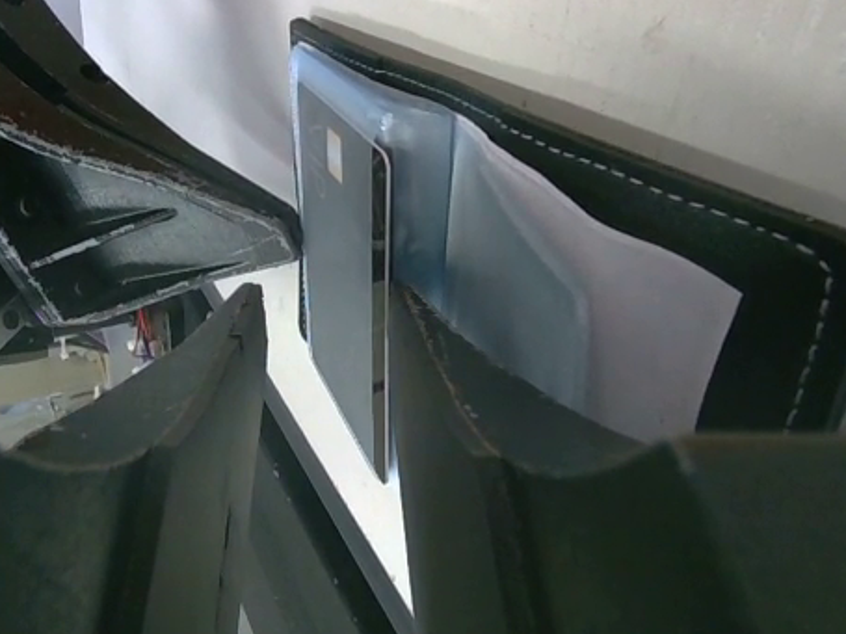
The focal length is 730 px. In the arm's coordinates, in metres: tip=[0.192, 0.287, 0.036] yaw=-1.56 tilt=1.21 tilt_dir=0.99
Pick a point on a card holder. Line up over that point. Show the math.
Card holder: pixel (809, 279)
Spot straight below the gripper: (370, 287)
Offset right in the image: about 0.077 m
Offset up in the image: about 0.030 m
Image right, in the arm's axes = (cos(yaw), sin(yaw)) = (cos(-1.56), sin(-1.56)) = (0.011, -1.000)
Image up, in the arm's axes = (-sin(yaw), cos(yaw)) = (1.000, 0.011)
Move = offset right * image right + offset up * image up = 0.077 * (0.011, -1.000) + 0.030 * (1.000, 0.011) = (0.031, -0.077) m
Goal = tip + move = (0.192, 0.287) + (0.031, -0.077) = (0.223, 0.210) m
Distance to move = sqrt(0.031^2 + (-0.077)^2) = 0.083 m
Lined up already (within 0.02 m)? 0.083 >= 0.02, so no
